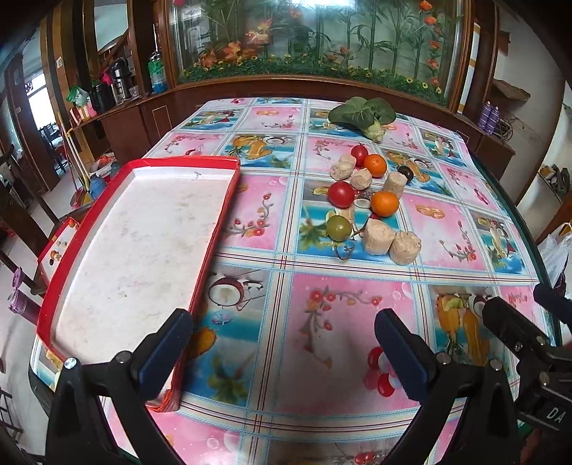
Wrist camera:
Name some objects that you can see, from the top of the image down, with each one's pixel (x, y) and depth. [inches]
green leafy vegetable: [369, 116]; 13.9 in
red tomato: [359, 152]; 11.7 in
beige cylindrical chunk: [348, 159]; 11.6 in
orange fruit: [376, 164]; 10.9 in
beige cylindrical chunk: [339, 171]; 10.9 in
beige cylindrical chunk: [361, 179]; 10.5 in
beige cylindrical chunk: [395, 183]; 9.7 in
red tomato: [340, 194]; 9.4 in
orange fruit: [384, 204]; 9.0 in
green tomato: [339, 229]; 8.4 in
beige cylindrical chunk: [378, 237]; 7.7 in
beige cylindrical chunk: [406, 246]; 7.5 in
white tray with red rim: [143, 251]; 8.2 in

